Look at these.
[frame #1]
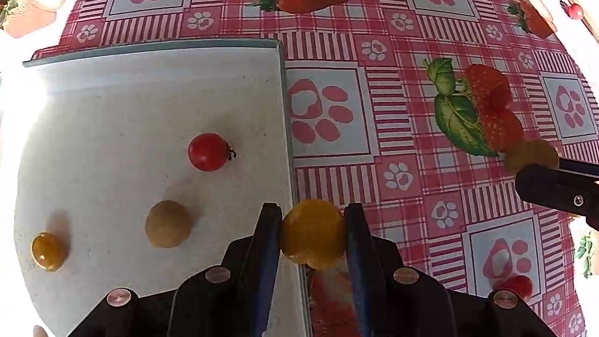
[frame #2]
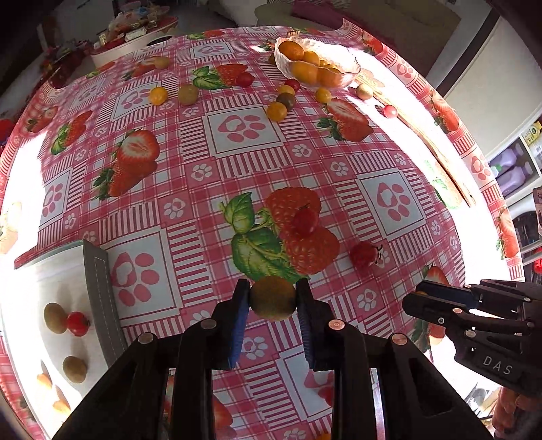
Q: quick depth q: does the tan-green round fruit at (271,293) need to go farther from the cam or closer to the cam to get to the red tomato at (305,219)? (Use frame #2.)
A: farther
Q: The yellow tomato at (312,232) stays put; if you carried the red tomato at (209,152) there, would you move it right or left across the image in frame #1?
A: right
